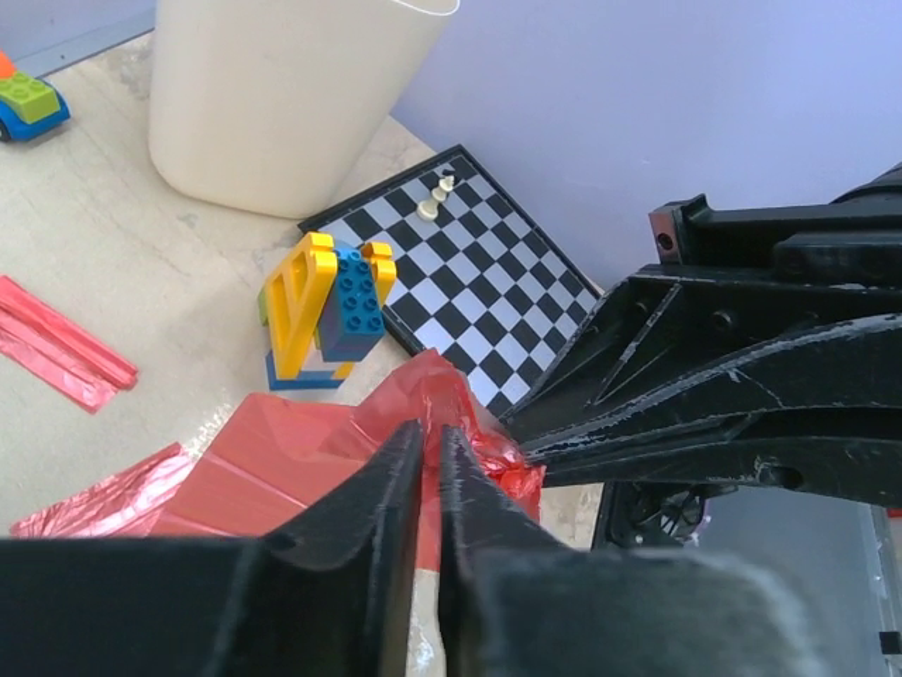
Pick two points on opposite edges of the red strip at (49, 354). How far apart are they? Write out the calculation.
Physical size ≈ 4.3 cm
Edge pixels: (36, 374), (72, 324)
Apparent size = √((72 − 36)² + (374 − 324)²) = 62 px
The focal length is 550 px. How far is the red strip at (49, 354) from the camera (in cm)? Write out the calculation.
Distance from the camera = focal length × physical size / apparent size = 550 × 4.3 / 62 = 38.1 cm
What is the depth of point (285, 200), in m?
0.543
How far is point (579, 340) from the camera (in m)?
0.177
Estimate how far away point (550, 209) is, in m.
0.792
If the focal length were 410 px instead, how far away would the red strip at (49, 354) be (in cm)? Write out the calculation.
Distance from the camera = focal length × physical size / apparent size = 410 × 4.3 / 62 = 28.4 cm
